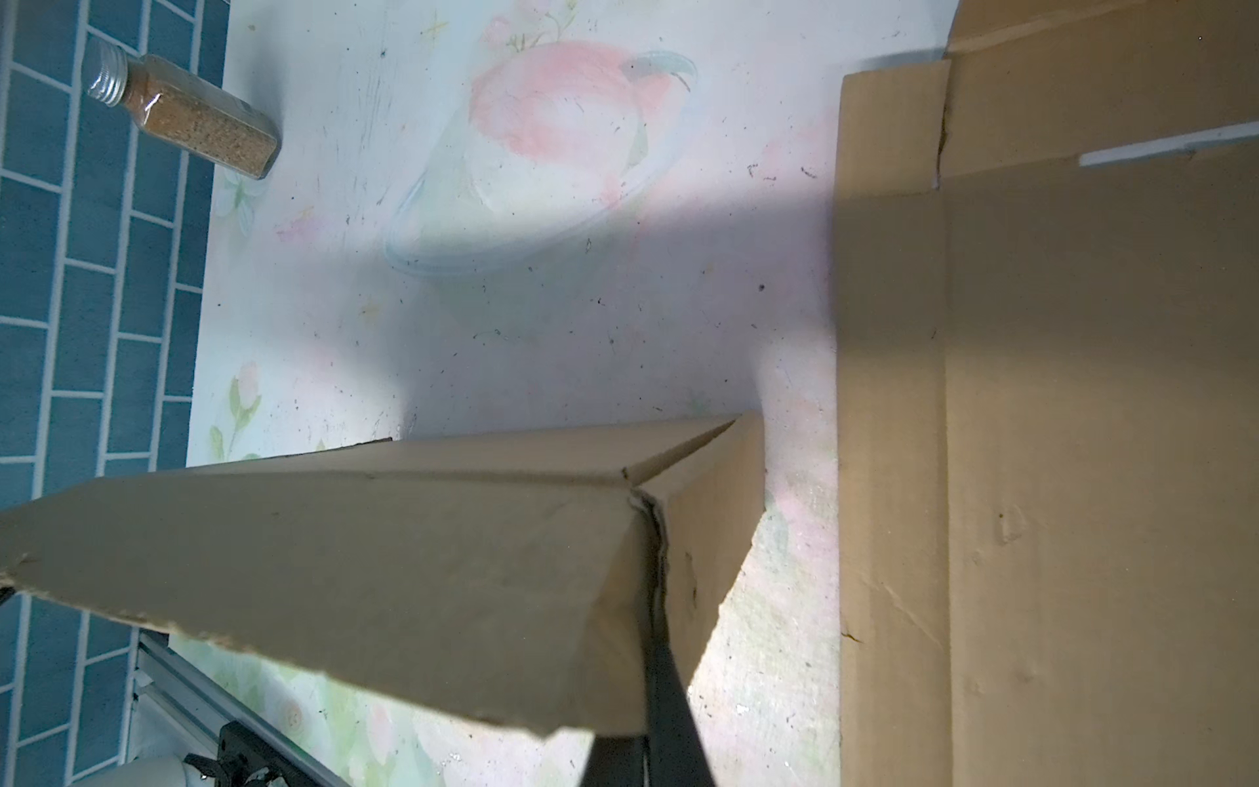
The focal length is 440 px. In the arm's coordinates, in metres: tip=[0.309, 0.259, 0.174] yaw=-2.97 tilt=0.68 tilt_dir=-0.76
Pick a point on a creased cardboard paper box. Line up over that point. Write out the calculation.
Creased cardboard paper box: pixel (1046, 293)
Going straight down, the gripper lands at: (766, 528)
Gap right in the picture ≈ 0.122 m
Gap up in the picture ≈ 0.104 m
Picture right, in the arm's axes = (cos(yaw), sin(yaw)) = (cos(-2.97), sin(-2.97)) = (-0.985, -0.171)
Picture up, in the arm's axes = (-sin(yaw), cos(yaw)) = (0.171, -0.985)
Move = gap right × picture right + gap up × picture up = 0.122 × (-0.985, -0.171) + 0.104 × (0.171, -0.985) = (-0.102, -0.123) m
New position = tip + move = (0.309, 0.259) + (-0.102, -0.123) = (0.207, 0.136) m
Length of the move = √((-0.102)² + (-0.123)²) = 0.160 m
Already lined up (within 0.02 m)? 0.160 ≥ 0.02, so no
